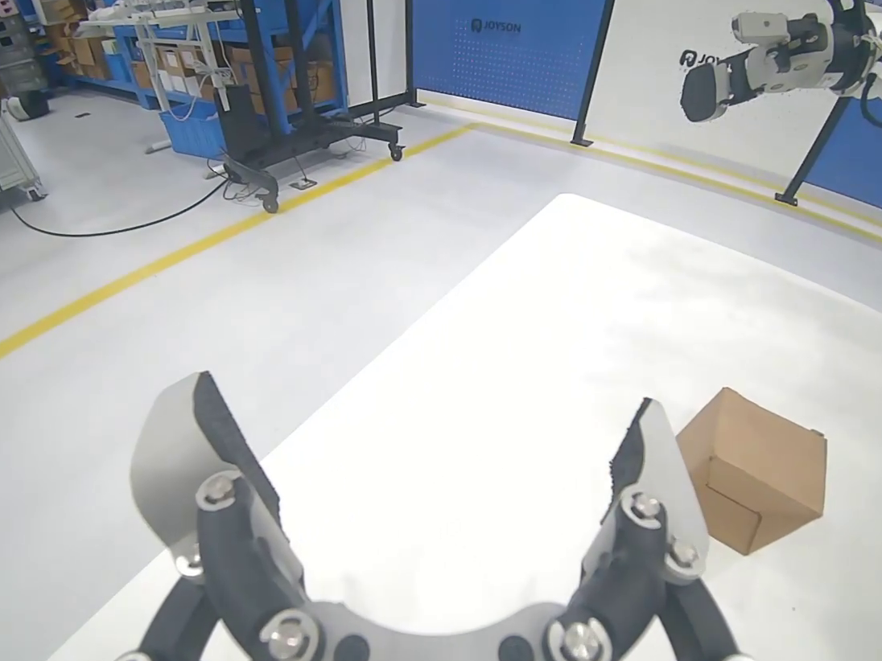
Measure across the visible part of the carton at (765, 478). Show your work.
Physical span ≈ 11.3 cm
Edges: (734, 390), (785, 536)
Span in pixels = √((785 − 734)² + (536 − 390)²) = 155 px
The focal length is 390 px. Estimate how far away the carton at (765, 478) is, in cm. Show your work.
Depth = focal length × physical span / span in pixels = 390 × 11.3 / 155 = 28.4 cm
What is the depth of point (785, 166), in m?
2.267
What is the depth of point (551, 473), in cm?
33.2
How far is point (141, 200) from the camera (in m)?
1.971
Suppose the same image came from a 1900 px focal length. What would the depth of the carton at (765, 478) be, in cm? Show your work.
Depth = focal length × physical span / span in pixels = 1900 × 11.3 / 155 = 138.5 cm
